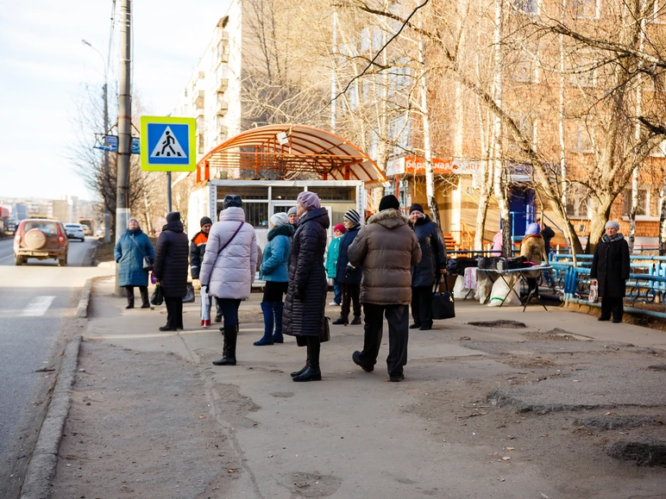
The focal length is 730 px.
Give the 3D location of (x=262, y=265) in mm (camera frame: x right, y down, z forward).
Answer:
(-893, 208, 9323)

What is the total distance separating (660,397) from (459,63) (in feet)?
32.2

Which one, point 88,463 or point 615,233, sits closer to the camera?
point 88,463

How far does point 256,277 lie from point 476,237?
33.0 ft

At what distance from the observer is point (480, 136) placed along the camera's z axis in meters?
22.1

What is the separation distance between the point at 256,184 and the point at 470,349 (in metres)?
8.40

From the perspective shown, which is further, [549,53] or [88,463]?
[549,53]

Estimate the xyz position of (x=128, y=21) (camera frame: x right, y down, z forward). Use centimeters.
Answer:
(-417, -463, 1495)

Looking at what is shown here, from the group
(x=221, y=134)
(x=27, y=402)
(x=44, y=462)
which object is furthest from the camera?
(x=221, y=134)

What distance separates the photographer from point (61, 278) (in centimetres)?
2133

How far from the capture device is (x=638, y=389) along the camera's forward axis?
6.26 m

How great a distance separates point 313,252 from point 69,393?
8.40 ft

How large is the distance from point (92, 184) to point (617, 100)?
40690 mm

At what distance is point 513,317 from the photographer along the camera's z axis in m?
12.6

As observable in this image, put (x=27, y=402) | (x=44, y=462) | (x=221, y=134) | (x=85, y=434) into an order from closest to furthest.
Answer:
(x=44, y=462)
(x=85, y=434)
(x=27, y=402)
(x=221, y=134)

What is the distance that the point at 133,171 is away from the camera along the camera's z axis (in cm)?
4507

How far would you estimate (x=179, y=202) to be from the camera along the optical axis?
5953 cm

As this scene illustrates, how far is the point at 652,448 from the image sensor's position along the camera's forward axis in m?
4.73

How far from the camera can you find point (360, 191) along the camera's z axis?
55.1ft

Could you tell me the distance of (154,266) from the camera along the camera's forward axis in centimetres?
1074

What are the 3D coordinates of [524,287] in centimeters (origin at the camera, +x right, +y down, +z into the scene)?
(387, 77, 1482)

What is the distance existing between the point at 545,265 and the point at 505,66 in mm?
3926
